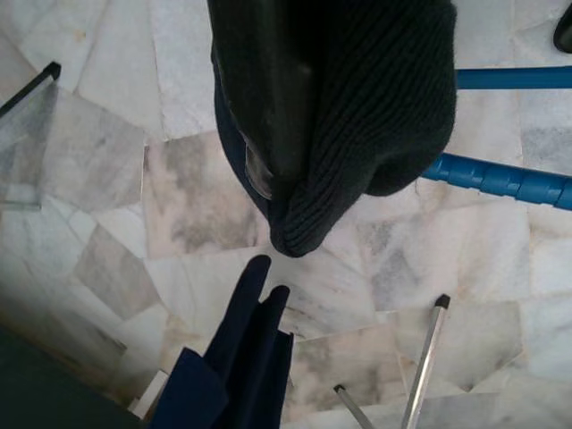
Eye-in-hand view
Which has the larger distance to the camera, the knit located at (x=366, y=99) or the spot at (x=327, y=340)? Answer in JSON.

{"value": "spot at (x=327, y=340)"}

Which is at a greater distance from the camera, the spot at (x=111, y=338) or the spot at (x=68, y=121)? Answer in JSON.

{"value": "spot at (x=111, y=338)"}

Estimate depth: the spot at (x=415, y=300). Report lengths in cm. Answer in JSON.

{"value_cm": 86.3}

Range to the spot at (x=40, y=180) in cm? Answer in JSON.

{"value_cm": 94.5}

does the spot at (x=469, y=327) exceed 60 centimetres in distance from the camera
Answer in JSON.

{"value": true}

